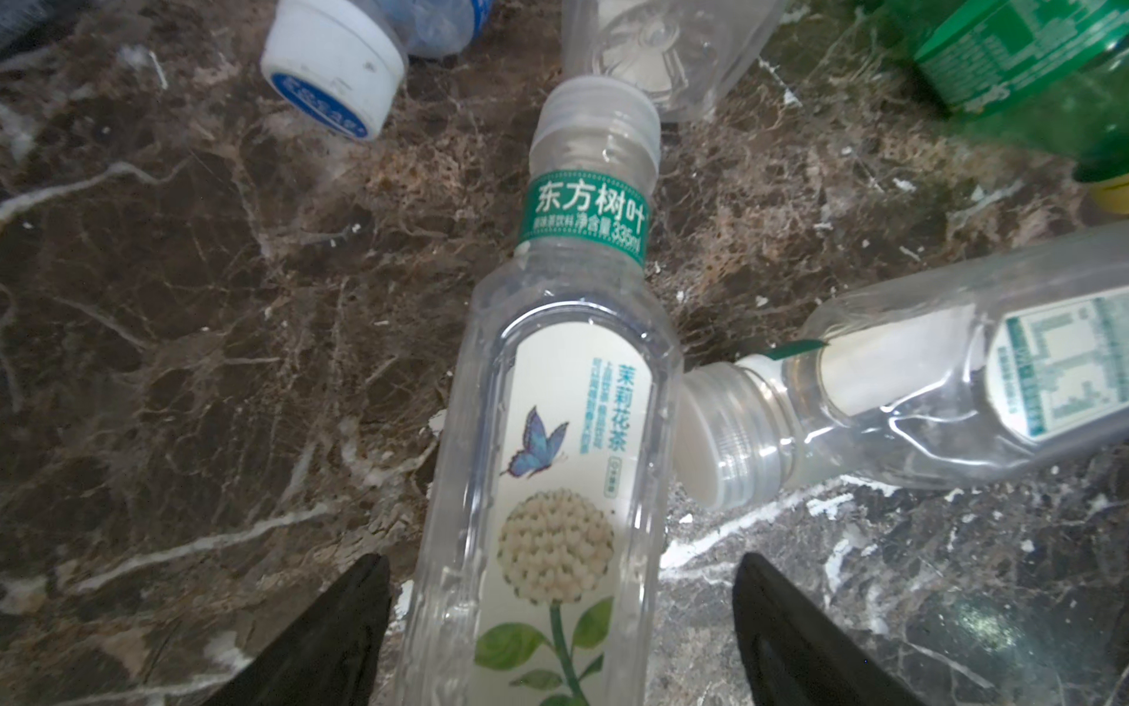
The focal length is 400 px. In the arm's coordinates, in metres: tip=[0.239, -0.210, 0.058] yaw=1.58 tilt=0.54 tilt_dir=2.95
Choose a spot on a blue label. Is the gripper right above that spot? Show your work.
Blue label: at (303, 94)
Where the gripper would land: (557, 581)
Gap right in the image ≈ -0.066 m
Gap up in the image ≈ 0.117 m
Image right, in the arm's axes = (cos(yaw), sin(yaw)) = (cos(1.58), sin(1.58)) = (-0.009, 1.000)
Image up, in the arm's axes = (-sin(yaw), cos(yaw)) = (-1.000, -0.009)
Move = gap right * image right + gap up * image up = -0.066 * (-0.009, 1.000) + 0.117 * (-1.000, -0.009) = (-0.116, -0.067) m
New position = tip + move = (0.239, -0.210) + (-0.116, -0.067) = (0.123, -0.277) m
Distance to move = sqrt((-0.116)^2 + (-0.067)^2) = 0.134 m
Lined up (within 0.02 m)? 0.134 >= 0.02, so no
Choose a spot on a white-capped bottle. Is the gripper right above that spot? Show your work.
White-capped bottle: at (547, 510)
Where the gripper would land: (557, 581)
Gap right in the image ≈ -0.003 m
Gap up in the image ≈ 0.019 m
Image right, in the arm's axes = (cos(yaw), sin(yaw)) = (cos(1.58), sin(1.58)) = (-0.009, 1.000)
Image up, in the arm's axes = (-sin(yaw), cos(yaw)) = (-1.000, -0.009)
Move = gap right * image right + gap up * image up = -0.003 * (-0.009, 1.000) + 0.019 * (-1.000, -0.009) = (-0.019, -0.003) m
New position = tip + move = (0.239, -0.210) + (-0.019, -0.003) = (0.220, -0.213) m
Distance to move = sqrt((-0.019)^2 + (-0.003)^2) = 0.019 m
Lined up (within 0.02 m)? 0.019 < 0.02, so yes
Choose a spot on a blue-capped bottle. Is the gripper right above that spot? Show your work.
Blue-capped bottle: at (338, 45)
Where the gripper would land: (557, 581)
Gap right in the image ≈ -0.053 m
Gap up in the image ≈ 0.123 m
Image right, in the arm's axes = (cos(yaw), sin(yaw)) = (cos(1.58), sin(1.58)) = (-0.009, 1.000)
Image up, in the arm's axes = (-sin(yaw), cos(yaw)) = (-1.000, -0.009)
Move = gap right * image right + gap up * image up = -0.053 * (-0.009, 1.000) + 0.123 * (-1.000, -0.009) = (-0.123, -0.054) m
New position = tip + move = (0.239, -0.210) + (-0.123, -0.054) = (0.116, -0.264) m
Distance to move = sqrt((-0.123)^2 + (-0.054)^2) = 0.134 m
Lined up (within 0.02 m)? 0.134 >= 0.02, so no
